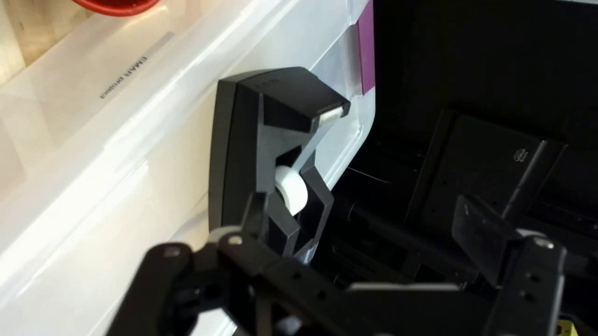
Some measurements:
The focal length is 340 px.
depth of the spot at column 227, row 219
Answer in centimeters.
23.0
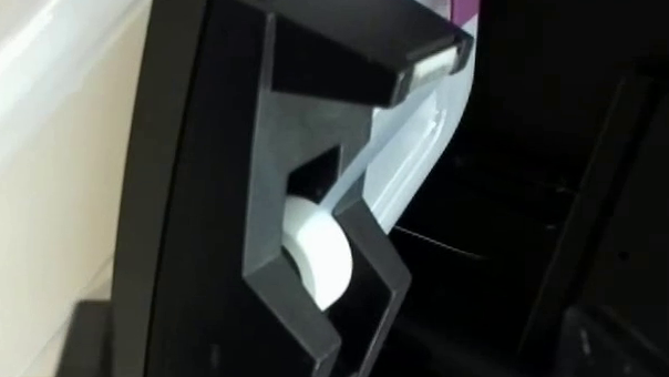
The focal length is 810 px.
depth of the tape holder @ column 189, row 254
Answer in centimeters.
21.1
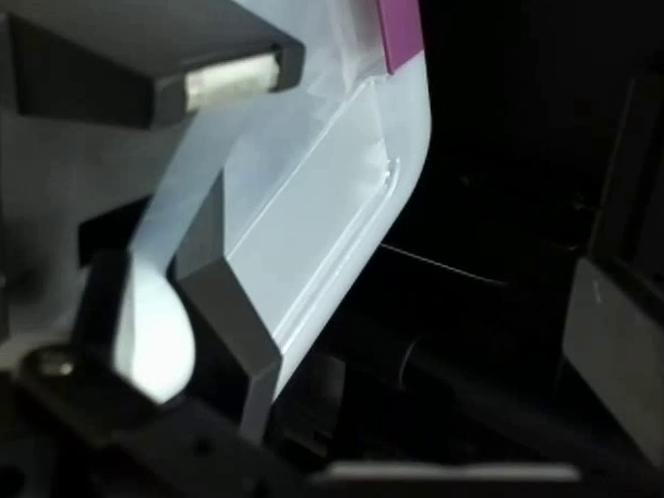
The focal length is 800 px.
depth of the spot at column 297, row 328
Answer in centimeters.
36.3
